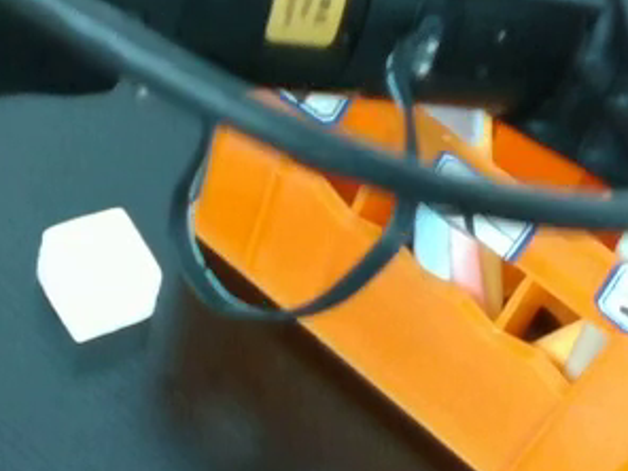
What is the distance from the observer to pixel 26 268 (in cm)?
48.8

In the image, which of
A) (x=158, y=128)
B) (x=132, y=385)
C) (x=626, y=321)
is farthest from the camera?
(x=158, y=128)

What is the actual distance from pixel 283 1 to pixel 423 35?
0.032 meters

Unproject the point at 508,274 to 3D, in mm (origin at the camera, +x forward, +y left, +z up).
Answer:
(441, -66, -13)

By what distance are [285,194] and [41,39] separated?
0.754ft

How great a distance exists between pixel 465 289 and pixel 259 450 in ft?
0.317

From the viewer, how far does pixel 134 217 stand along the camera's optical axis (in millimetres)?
518

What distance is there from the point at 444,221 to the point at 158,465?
133 millimetres

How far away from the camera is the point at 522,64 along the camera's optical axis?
0.913ft

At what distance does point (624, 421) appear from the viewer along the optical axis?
1.375 feet

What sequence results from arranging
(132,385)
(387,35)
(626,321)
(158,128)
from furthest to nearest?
(158,128) → (132,385) → (626,321) → (387,35)

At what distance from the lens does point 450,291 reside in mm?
439

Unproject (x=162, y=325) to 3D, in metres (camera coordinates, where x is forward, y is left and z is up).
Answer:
(0.488, 0.058, -0.034)

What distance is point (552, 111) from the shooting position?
291 mm

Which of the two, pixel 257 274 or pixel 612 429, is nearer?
pixel 612 429

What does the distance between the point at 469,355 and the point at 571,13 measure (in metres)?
0.198

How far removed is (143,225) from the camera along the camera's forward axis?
517 mm

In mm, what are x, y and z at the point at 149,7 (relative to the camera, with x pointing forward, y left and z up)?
(243, 31, 43)

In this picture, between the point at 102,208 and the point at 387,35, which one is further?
the point at 102,208

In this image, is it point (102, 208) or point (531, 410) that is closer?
point (531, 410)

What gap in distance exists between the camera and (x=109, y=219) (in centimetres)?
48.1

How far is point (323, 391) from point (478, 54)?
0.238 meters

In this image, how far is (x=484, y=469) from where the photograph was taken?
474 millimetres
